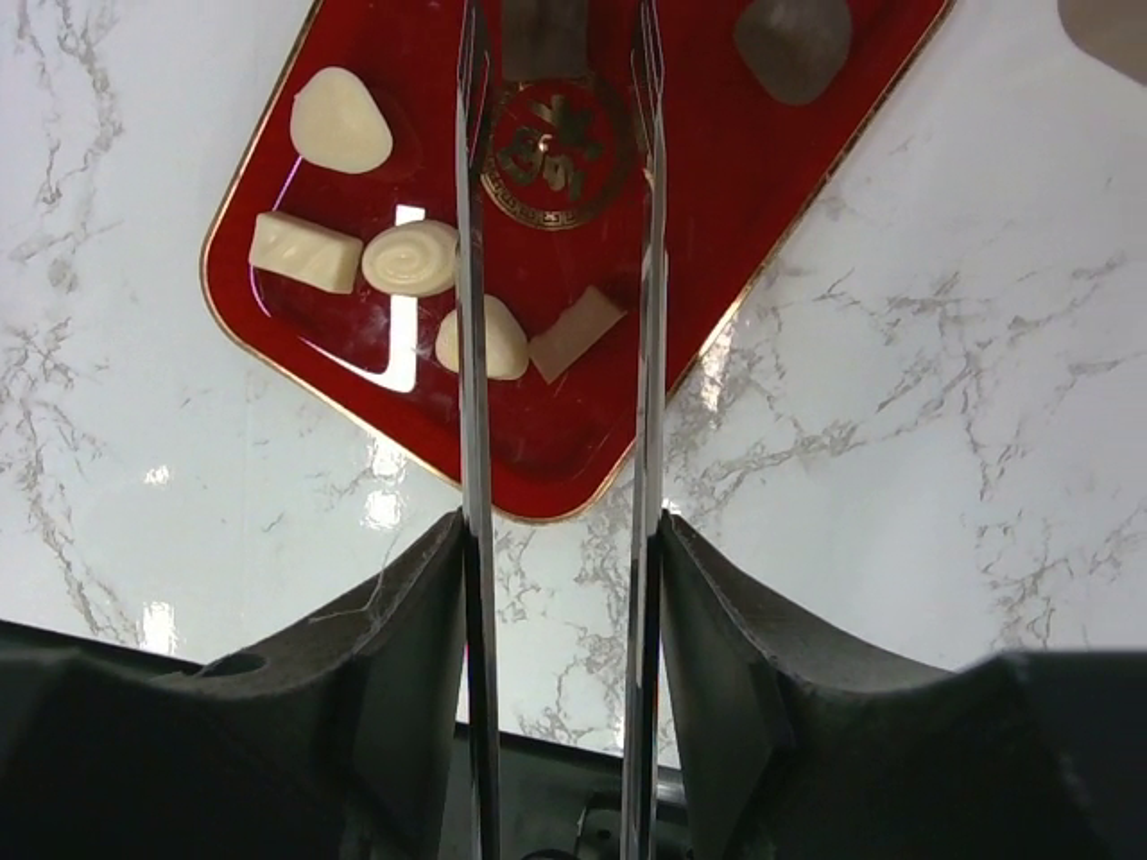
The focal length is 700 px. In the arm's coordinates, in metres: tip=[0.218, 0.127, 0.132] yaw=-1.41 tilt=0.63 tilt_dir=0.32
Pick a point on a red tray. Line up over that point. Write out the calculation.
Red tray: pixel (750, 160)
Going straight down, the gripper lands at: (602, 410)
Error right in the picture: about 0.051 m
Error up in the picture: about 0.088 m
Picture right, in the arm's axes = (cos(yaw), sin(yaw)) = (cos(-1.41), sin(-1.41)) = (0.160, -0.987)
Picture up, in the arm's axes = (-sin(yaw), cos(yaw)) = (0.987, 0.160)
Move = error right * picture right + error up * picture up = 0.051 * (0.160, -0.987) + 0.088 * (0.987, 0.160) = (0.095, -0.036) m
Target = tip + move = (0.218, 0.127) + (0.095, -0.036) = (0.313, 0.091) m
Length of the move = sqrt(0.095^2 + (-0.036)^2) = 0.102 m
Lined up before moving (within 0.02 m)? 0.102 >= 0.02, so no
